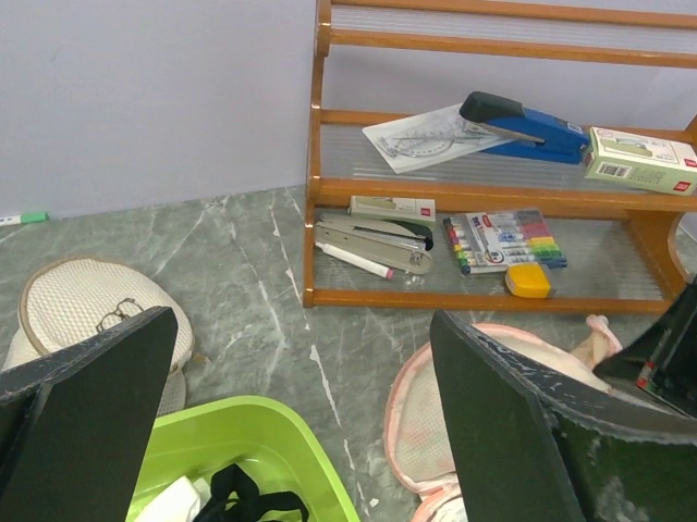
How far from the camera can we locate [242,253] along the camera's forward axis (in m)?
0.614

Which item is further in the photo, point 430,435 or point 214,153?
point 214,153

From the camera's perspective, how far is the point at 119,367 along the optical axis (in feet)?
0.346

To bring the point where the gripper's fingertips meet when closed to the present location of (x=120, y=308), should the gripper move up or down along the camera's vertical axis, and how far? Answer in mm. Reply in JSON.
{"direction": "down", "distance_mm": 27}

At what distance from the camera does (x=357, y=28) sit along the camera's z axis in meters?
0.422

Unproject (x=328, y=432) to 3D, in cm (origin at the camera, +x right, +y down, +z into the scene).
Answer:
(-2.1, 17.3, 47.3)

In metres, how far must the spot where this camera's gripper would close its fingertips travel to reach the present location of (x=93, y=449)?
0.070

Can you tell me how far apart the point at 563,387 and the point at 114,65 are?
0.579 metres

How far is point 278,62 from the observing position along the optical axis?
0.574m

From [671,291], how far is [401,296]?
0.364m

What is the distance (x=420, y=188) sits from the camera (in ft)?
1.598

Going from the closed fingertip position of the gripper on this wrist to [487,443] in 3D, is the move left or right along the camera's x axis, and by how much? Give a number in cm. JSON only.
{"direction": "right", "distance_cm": 4.4}

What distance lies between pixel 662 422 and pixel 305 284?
488mm

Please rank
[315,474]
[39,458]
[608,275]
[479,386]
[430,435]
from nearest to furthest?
1. [39,458]
2. [479,386]
3. [315,474]
4. [430,435]
5. [608,275]

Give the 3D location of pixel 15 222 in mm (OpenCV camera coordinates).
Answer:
(-448, -52, 602)

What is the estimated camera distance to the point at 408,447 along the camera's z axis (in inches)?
17.93

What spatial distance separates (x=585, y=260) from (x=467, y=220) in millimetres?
177

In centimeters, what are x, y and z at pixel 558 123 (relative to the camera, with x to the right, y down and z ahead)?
(23.1, -15.3, 53.3)

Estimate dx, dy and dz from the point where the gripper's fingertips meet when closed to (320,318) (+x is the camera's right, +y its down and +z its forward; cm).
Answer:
(-1.9, 5.0, 41.4)

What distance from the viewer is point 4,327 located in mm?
503

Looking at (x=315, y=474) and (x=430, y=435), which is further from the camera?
(x=430, y=435)

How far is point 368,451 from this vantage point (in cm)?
46.5

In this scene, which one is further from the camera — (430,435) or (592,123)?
(592,123)

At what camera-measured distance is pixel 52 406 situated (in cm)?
7.9

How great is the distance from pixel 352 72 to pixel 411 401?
413 mm

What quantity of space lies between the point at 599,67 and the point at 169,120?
633mm

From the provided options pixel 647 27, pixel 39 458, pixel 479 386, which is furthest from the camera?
pixel 647 27
